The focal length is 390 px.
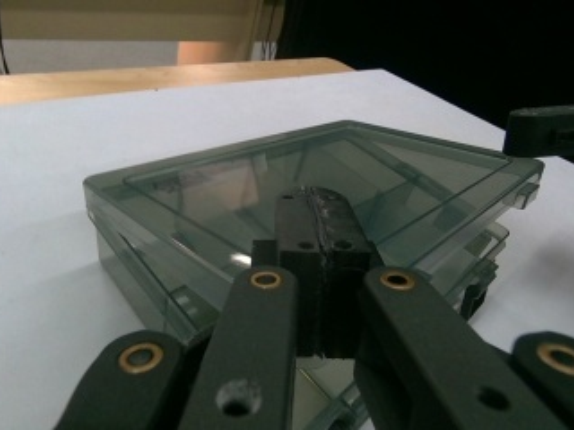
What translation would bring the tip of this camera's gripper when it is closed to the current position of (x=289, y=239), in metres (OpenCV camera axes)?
(-0.004, -0.001, -0.025)

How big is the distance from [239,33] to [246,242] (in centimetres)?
180.1

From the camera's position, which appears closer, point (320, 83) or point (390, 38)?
point (320, 83)

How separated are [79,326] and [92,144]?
0.501 feet

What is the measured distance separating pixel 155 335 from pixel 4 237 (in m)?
0.17

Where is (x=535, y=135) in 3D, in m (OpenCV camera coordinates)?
(0.132, -0.043, 0.213)

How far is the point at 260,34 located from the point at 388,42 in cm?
83.1

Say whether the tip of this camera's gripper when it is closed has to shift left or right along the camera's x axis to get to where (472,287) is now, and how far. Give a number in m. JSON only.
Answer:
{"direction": "right", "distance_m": 0.093}

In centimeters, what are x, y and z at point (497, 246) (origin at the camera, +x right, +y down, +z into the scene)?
(11.8, 1.8, 22.4)

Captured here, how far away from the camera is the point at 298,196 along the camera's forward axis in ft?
0.40

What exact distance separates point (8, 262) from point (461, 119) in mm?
520

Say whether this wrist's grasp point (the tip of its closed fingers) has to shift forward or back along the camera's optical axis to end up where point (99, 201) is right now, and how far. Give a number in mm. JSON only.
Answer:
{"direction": "forward", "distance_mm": 52}

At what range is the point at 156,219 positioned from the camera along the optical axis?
0.17 metres

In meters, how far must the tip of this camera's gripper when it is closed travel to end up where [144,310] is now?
0.09

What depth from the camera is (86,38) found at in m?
1.36

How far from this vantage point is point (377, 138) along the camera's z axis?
0.28 m

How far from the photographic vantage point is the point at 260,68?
21.49 inches

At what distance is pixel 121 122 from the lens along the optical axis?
0.988 feet

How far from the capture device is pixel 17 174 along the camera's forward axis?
22.4cm

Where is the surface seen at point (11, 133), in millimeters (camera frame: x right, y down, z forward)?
(-188, -56, 253)

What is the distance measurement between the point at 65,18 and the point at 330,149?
56.05 inches

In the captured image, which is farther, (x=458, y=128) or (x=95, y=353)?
(x=458, y=128)

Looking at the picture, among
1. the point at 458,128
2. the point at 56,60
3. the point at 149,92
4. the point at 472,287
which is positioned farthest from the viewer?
the point at 56,60

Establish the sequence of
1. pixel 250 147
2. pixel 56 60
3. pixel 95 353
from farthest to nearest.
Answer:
pixel 56 60, pixel 250 147, pixel 95 353

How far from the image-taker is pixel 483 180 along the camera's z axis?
21.2cm

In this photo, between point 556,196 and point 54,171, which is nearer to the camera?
point 54,171

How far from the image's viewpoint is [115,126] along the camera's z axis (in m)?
0.29
